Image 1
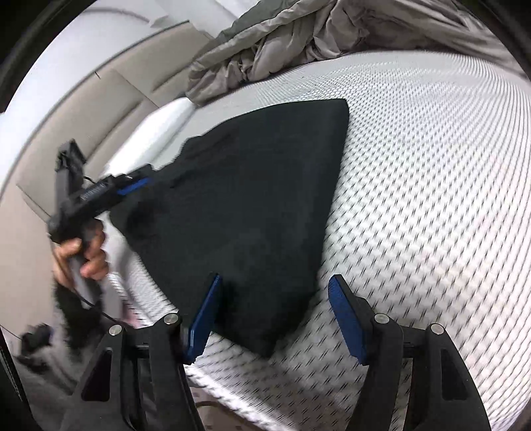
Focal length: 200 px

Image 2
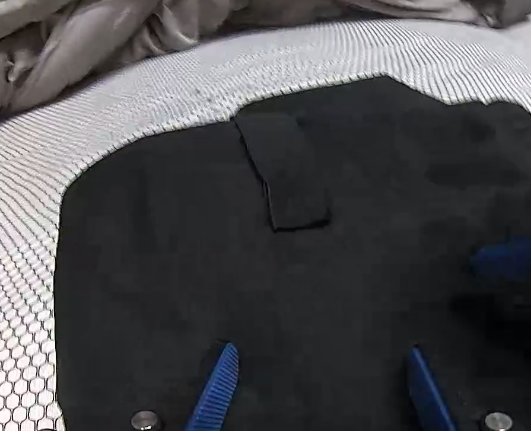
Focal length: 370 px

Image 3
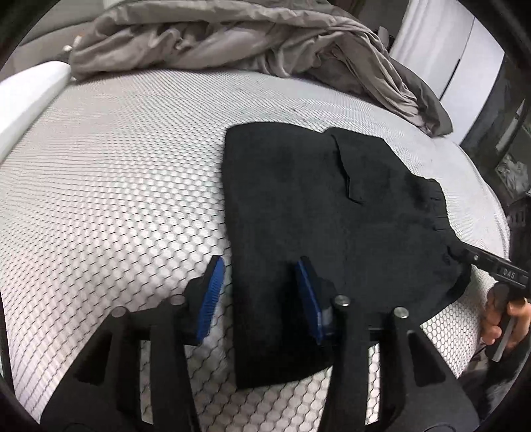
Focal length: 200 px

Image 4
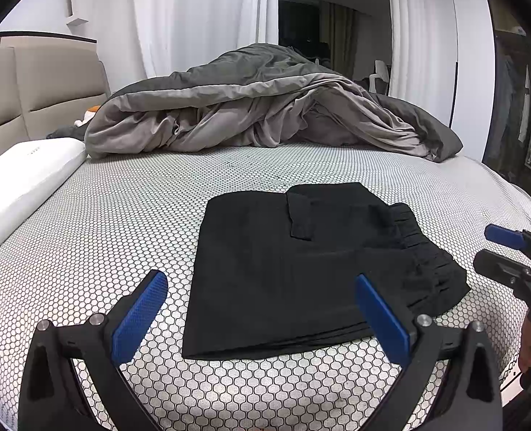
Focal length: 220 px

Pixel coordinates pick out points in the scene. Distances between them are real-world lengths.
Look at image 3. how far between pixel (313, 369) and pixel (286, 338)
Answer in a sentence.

Measured in 3D, the distance from pixel (313, 369) to pixel (286, 338) is 2.8 cm.

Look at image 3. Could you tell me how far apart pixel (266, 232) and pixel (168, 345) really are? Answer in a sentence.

The Euclidean distance from pixel (266, 232) to pixel (168, 345) measures 10.3 cm.

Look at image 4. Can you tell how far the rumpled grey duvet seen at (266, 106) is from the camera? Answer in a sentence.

Measured from the camera, the rumpled grey duvet seen at (266, 106) is 60.0 cm away.

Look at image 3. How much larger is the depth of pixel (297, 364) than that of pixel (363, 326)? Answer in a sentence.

Measured from the camera, pixel (297, 364) sits behind pixel (363, 326) by 3.4 cm.

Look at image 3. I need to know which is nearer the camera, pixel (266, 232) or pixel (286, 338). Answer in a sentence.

Of pixel (266, 232) and pixel (286, 338), the shallower in depth is pixel (286, 338).

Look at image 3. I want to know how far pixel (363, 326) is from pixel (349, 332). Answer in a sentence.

From pixel (363, 326) to pixel (349, 332) it is 0.7 cm.

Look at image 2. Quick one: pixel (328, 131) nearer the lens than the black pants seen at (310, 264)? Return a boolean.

False

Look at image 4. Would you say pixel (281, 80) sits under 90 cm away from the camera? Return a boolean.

True

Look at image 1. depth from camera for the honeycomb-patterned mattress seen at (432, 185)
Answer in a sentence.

The honeycomb-patterned mattress seen at (432, 185) sits 12.8 cm from the camera.

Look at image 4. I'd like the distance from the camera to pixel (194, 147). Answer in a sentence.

Looking through the camera, pixel (194, 147) is about 57.5 cm away.

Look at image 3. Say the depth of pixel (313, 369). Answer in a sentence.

Pixel (313, 369) appears at a camera distance of 9.1 cm.

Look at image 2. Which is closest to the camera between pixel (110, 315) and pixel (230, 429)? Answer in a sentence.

When pixel (110, 315) and pixel (230, 429) are compared by distance to the camera, the closer is pixel (230, 429).

